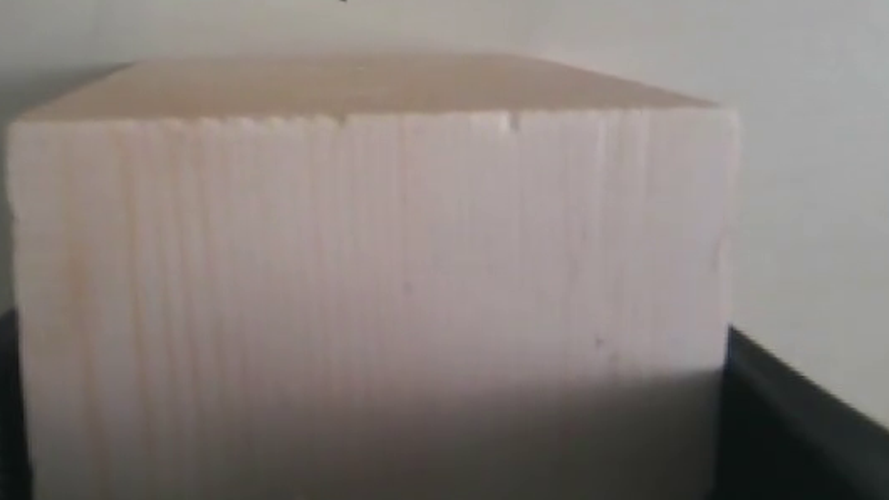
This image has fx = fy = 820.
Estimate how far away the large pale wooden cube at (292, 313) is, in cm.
7.9
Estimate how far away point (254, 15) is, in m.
0.157
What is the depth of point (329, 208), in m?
0.077
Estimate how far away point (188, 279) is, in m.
0.077
